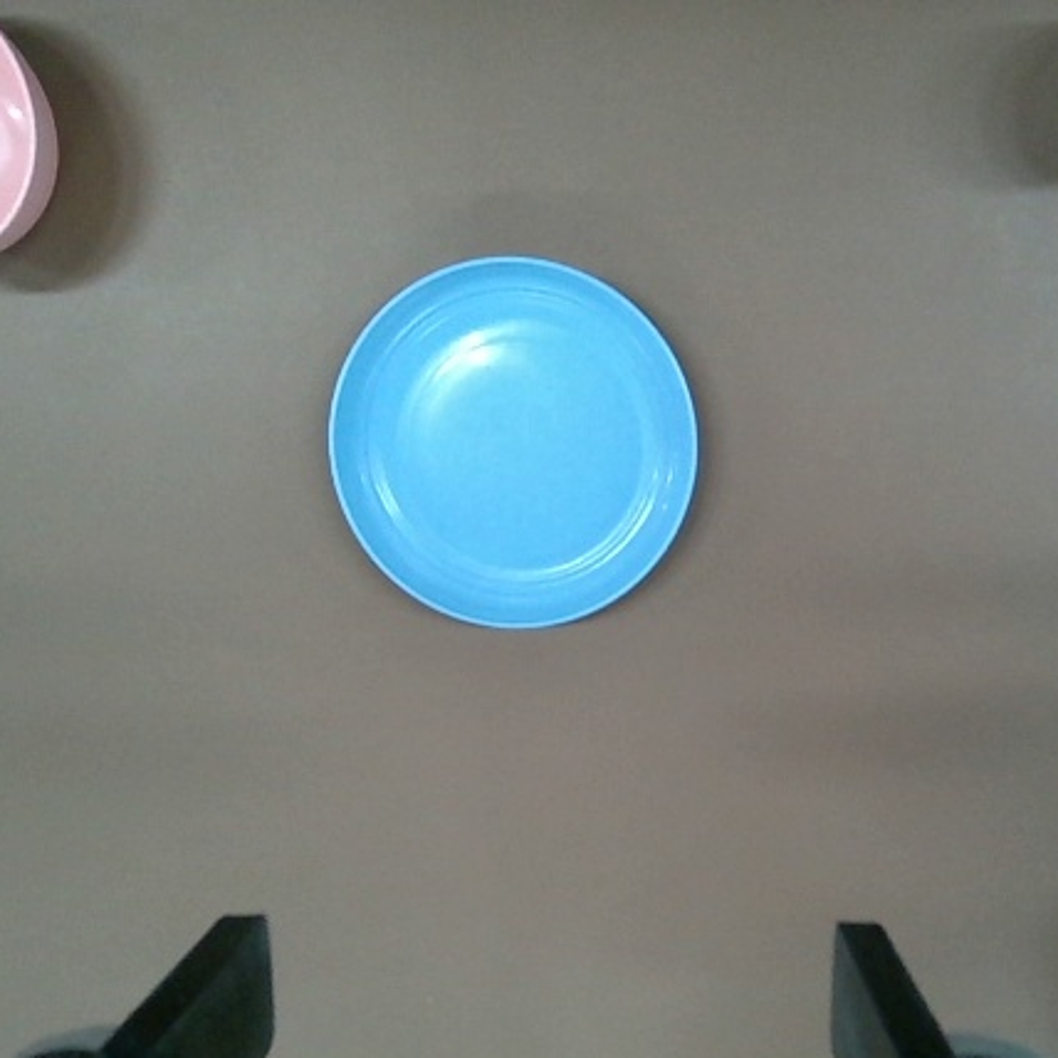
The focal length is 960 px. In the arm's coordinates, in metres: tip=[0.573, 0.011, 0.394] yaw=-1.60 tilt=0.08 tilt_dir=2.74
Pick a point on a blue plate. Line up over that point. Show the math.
Blue plate: pixel (510, 433)
Spot straight below the gripper: (618, 574)
Offset right in the image ≈ -0.059 m
Offset up in the image ≈ 0.078 m
Image right, in the arm's axes = (cos(yaw), sin(yaw)) = (cos(-1.60), sin(-1.60)) = (-0.029, -1.000)
Image up, in the arm's axes = (-sin(yaw), cos(yaw)) = (1.000, -0.029)
Move = offset right * image right + offset up * image up = -0.059 * (-0.029, -1.000) + 0.078 * (1.000, -0.029) = (0.080, 0.057) m
Target = tip + move = (0.573, 0.011) + (0.080, 0.057) = (0.653, 0.068) m
Length of the move = sqrt(0.080^2 + 0.057^2) = 0.098 m
Lined up before the move (within 0.02 m)? 0.098 >= 0.02, so no
